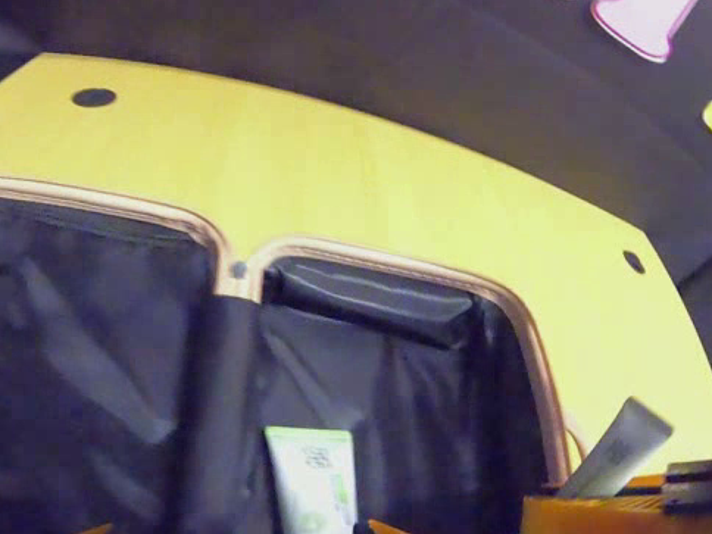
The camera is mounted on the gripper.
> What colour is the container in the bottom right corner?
Orange
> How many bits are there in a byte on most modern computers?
Eight bits
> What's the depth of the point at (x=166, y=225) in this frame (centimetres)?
Approximately 30.2 cm.
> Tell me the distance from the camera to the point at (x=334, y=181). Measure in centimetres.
Approximately 52.0 cm.
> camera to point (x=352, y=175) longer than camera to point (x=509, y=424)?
Yes.
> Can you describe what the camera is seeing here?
A pale yellow panel with curved edges surrounds openings lined with shiny dark material. A light-coloured tube is in front of the lining near the bottom, and another tube-like item sticks up from an orange container at the lower right. The background behind the panel is dark.
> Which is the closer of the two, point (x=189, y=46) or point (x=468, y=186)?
Point (x=189, y=46).
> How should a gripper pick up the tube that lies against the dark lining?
Grip it gently by its sides so that it isn't squeezed hard enough to push out what's inside.
